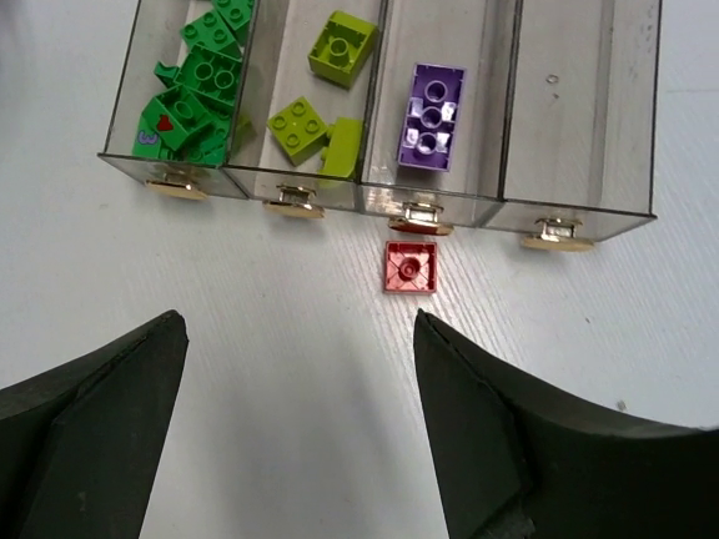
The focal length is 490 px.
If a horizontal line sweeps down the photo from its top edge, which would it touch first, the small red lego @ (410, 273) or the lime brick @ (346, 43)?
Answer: the lime brick
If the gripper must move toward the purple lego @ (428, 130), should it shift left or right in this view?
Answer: right
